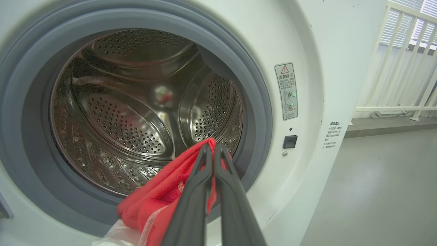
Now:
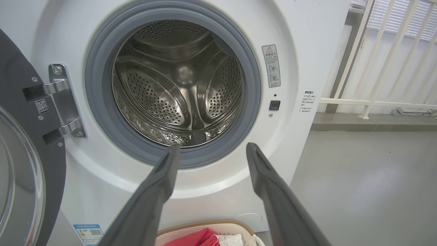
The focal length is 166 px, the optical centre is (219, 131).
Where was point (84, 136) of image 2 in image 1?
[6, 216]
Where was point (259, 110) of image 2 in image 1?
[271, 149]
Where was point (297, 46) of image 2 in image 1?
[325, 65]
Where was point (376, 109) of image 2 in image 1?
[354, 116]
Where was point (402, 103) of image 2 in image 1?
[375, 107]
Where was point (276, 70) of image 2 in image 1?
[293, 97]
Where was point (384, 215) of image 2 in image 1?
[389, 231]
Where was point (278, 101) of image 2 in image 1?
[295, 137]
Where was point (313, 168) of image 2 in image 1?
hidden
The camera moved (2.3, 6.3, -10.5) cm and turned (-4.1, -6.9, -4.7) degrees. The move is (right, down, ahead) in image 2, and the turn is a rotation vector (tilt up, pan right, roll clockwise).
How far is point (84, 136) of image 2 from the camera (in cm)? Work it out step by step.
In image 1: (6, 216)
Lens distortion: too large to triangulate
Depth by eye ≈ 33.1 cm
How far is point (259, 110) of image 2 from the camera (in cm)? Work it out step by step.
In image 1: (271, 149)
Lens distortion: small
Without the rotation = (271, 149) rotated by (4.1, 6.9, 4.7) degrees = (292, 143)
Disparity in x = 292 - 259 = 33 px
Pixels from centre = 292 - 219 = 73 px
Depth = (focal length × move right - pixels from centre × move ahead) / disparity = (166 × 2.3 - 73 × (-10.5)) / 33 = (381.8 - (-766.5)) / 33 = 1148.3 / 33 = 34.8 cm
